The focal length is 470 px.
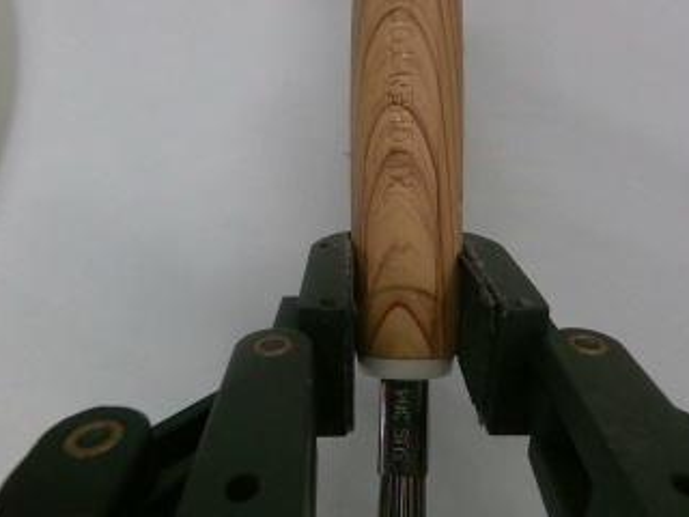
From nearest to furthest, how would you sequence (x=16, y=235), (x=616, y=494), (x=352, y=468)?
(x=616, y=494) < (x=352, y=468) < (x=16, y=235)

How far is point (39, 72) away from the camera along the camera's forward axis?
5.66 inches

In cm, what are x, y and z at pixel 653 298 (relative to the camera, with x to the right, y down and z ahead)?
(8.5, 1.1, 12.2)

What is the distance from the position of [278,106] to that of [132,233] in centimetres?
5.5

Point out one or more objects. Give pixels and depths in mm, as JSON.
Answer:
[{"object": "wooden handle", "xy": [405, 182], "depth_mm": 88}]

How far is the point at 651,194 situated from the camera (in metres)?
0.12

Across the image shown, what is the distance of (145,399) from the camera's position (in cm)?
13.1

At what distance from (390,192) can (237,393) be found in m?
0.05

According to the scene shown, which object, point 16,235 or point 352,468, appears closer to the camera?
point 352,468

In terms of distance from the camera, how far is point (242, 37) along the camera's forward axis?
0.458ft

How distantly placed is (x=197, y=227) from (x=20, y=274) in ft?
0.17

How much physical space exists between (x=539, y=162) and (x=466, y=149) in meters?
0.02

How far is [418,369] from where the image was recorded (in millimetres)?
88

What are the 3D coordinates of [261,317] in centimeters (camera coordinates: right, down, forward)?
(-2.2, 1.6, 13.0)

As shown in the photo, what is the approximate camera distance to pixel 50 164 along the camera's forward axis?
5.53 inches

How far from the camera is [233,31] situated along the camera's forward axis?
0.14m

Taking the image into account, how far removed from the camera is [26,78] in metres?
0.14

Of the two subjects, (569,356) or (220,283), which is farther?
(220,283)
